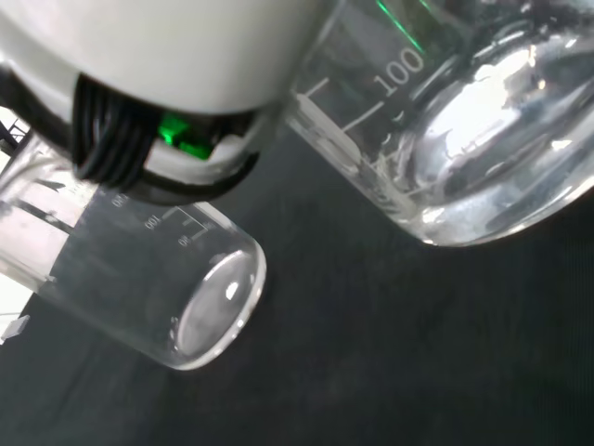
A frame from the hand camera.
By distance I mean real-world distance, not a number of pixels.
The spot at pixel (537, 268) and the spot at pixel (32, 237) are 0.160 m apart.
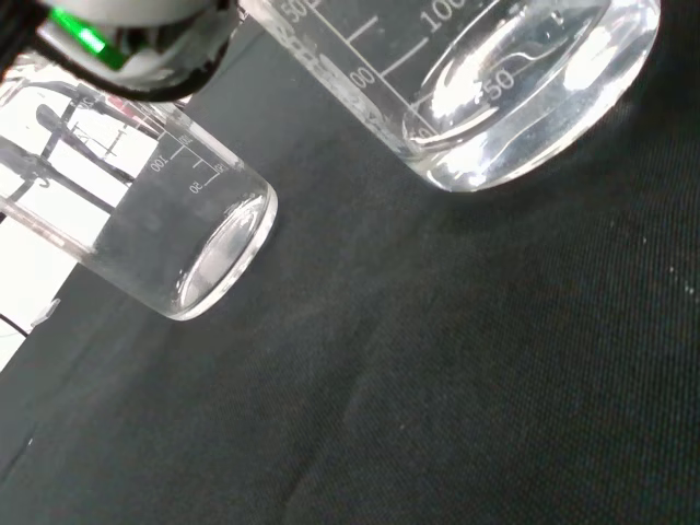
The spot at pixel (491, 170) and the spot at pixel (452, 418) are 0.052 m apart.
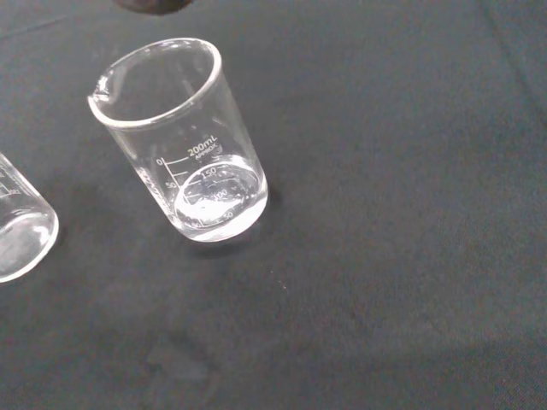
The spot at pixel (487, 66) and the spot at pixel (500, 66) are 0.008 m apart.
